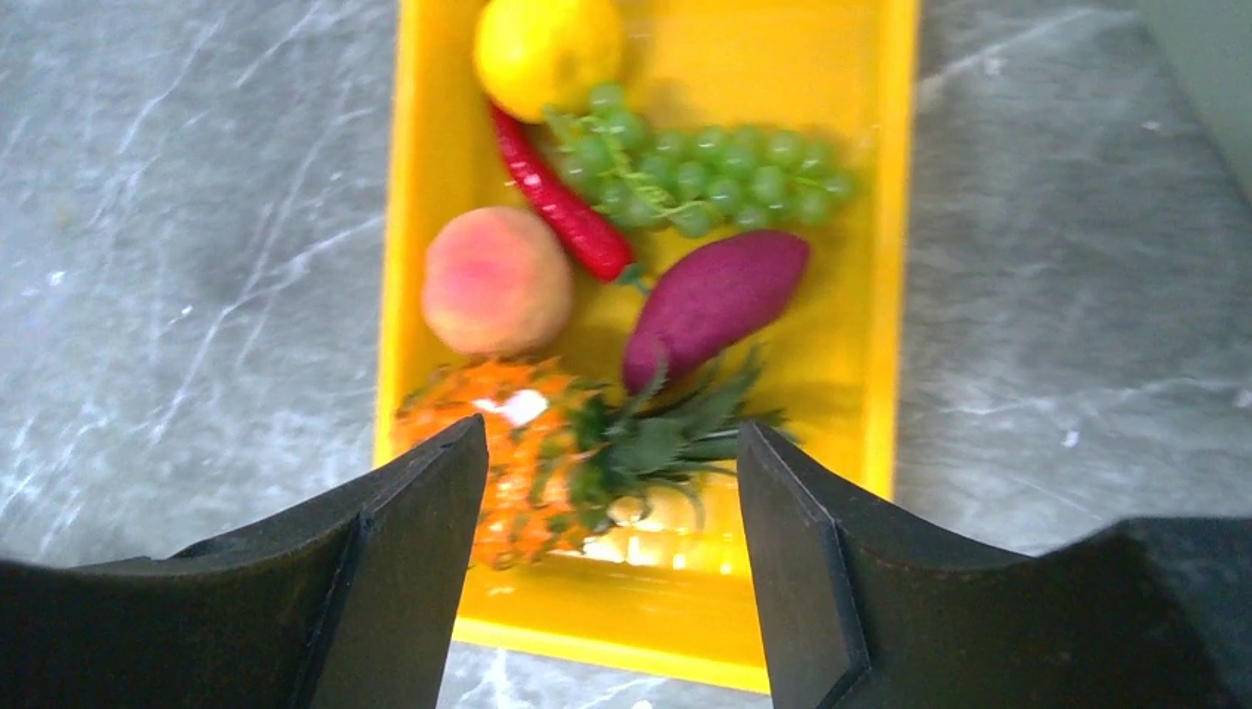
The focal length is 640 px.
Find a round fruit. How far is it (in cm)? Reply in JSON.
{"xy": [549, 43], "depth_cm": 30.7}
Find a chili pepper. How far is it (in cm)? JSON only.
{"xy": [585, 229], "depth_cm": 33.2}
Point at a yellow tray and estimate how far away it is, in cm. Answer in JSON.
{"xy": [784, 62], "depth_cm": 33.7}
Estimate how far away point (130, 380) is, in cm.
44.1
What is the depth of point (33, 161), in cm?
46.3
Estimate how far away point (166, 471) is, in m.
0.43
